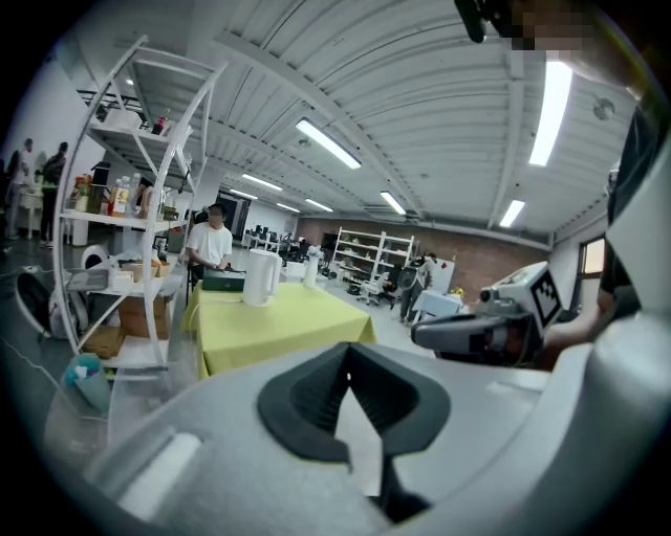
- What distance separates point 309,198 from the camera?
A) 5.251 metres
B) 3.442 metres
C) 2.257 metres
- A) 5.251 metres
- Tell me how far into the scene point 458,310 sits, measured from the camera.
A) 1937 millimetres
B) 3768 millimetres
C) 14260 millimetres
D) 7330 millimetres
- A) 1937 millimetres
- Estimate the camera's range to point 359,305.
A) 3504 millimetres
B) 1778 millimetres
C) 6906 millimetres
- A) 3504 millimetres
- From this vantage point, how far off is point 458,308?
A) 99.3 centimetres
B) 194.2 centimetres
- B) 194.2 centimetres
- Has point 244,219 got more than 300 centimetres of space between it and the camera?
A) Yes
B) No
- A) Yes
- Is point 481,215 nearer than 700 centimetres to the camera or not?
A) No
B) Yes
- B) Yes
